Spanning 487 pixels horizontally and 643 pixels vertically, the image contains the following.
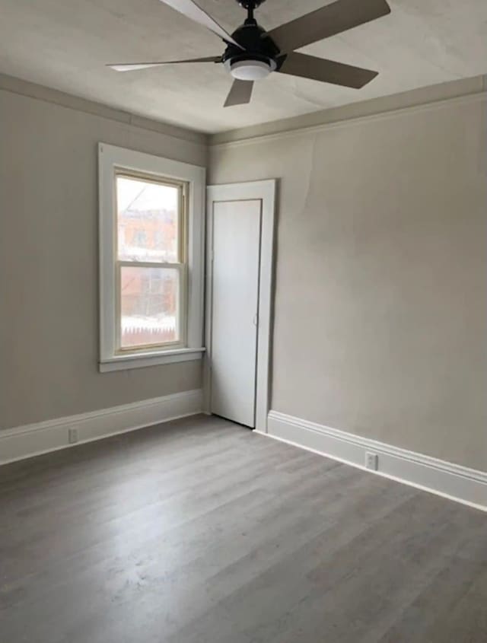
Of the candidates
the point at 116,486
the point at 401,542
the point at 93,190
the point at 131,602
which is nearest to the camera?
the point at 131,602

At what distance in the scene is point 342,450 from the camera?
3.69 meters

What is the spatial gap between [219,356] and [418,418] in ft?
6.47

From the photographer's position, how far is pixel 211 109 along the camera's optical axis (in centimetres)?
377

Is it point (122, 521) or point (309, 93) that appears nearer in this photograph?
point (122, 521)

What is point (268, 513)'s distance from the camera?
2.88m

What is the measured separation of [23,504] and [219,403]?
6.84ft

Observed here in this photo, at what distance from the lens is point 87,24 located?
241 cm

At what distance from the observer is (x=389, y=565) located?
2406mm

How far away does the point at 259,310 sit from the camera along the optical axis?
4211mm

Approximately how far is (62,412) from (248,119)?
2.76 m

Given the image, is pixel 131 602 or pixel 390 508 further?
pixel 390 508

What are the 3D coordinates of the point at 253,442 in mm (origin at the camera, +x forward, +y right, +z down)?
(4016, 78, 997)

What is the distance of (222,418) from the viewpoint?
15.1 ft

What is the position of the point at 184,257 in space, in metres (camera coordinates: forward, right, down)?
(4.56, -0.55, -0.60)

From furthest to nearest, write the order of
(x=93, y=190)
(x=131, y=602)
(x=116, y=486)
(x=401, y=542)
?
(x=93, y=190) > (x=116, y=486) > (x=401, y=542) > (x=131, y=602)

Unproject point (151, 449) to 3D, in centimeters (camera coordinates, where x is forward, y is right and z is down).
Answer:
(380, -72, 100)

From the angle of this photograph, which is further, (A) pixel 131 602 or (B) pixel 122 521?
(B) pixel 122 521

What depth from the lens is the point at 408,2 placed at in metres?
2.11

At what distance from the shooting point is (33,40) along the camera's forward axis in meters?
2.63

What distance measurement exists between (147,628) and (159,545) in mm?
591

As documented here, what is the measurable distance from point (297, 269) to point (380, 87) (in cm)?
141

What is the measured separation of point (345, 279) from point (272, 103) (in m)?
1.39
